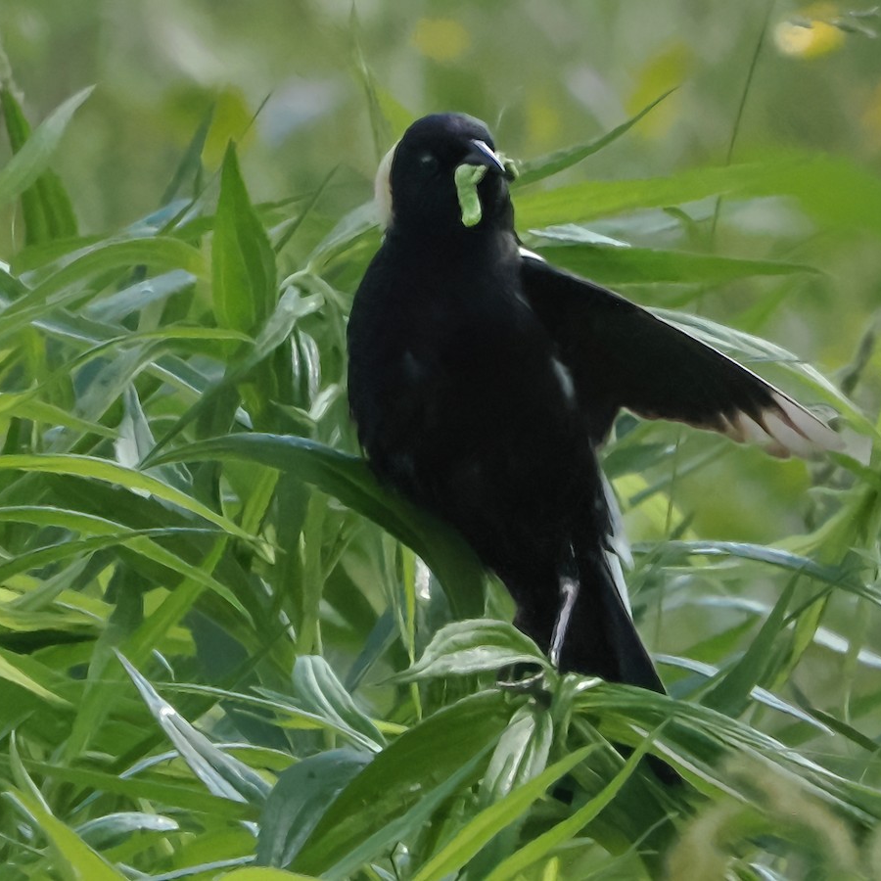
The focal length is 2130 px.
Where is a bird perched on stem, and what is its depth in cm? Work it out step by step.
Position in the image: (523, 392)
Edges: (391, 152), (659, 687)
Apparent size = sqrt((659 - 391)^2 + (687 - 152)^2) = 598 px
True size ≈ 16.0 cm
Distance = focal length * true size / apparent size = 2130 * 16.0 / 598 = 57.0 cm
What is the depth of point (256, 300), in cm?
51.7
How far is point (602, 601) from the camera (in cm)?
57.5
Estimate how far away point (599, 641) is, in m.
0.561
